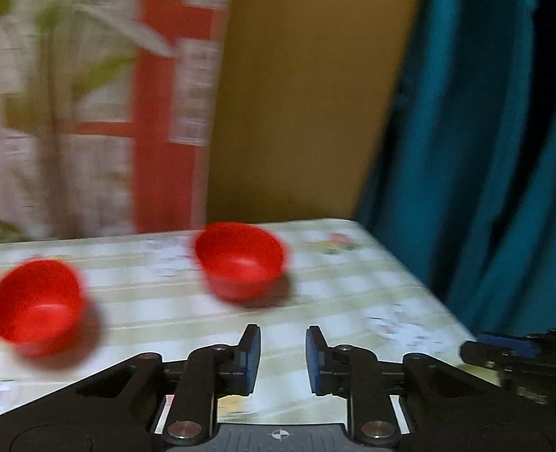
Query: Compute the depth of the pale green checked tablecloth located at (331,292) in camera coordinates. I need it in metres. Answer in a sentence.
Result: Seen from the camera, the pale green checked tablecloth located at (331,292) lies at a depth of 0.432 metres.
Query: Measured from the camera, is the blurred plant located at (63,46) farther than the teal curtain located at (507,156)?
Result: Nope
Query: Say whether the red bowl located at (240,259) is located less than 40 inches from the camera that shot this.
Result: Yep
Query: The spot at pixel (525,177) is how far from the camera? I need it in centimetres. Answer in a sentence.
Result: From where the picture was taken, the spot at pixel (525,177) is about 37.2 centimetres away.
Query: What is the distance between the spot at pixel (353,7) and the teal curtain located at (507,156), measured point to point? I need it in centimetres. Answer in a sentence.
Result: From the spot at pixel (353,7) to the teal curtain located at (507,156) it is 32.9 centimetres.
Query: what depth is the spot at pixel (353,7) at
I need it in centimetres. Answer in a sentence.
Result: The estimated depth of the spot at pixel (353,7) from the camera is 42.3 centimetres.
